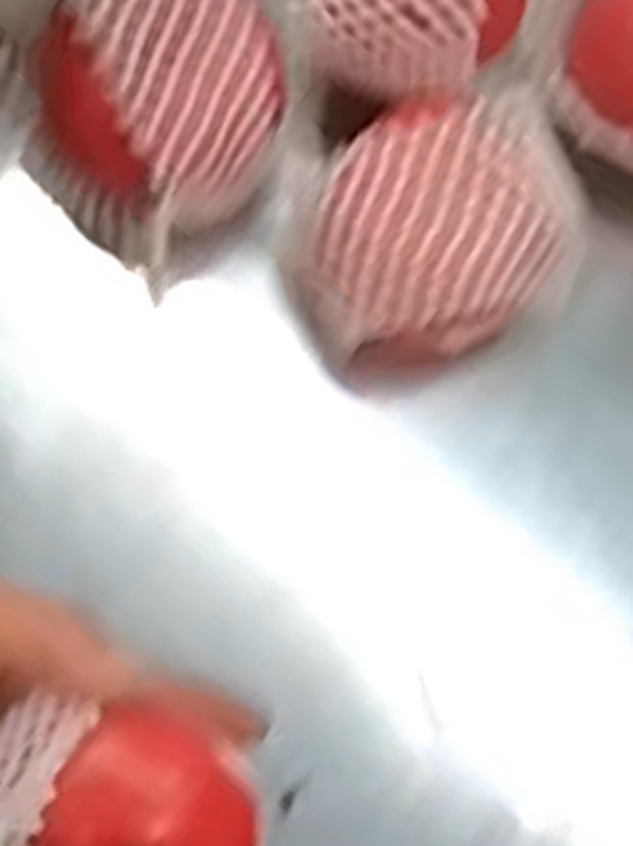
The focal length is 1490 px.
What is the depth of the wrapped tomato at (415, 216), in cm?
52.2
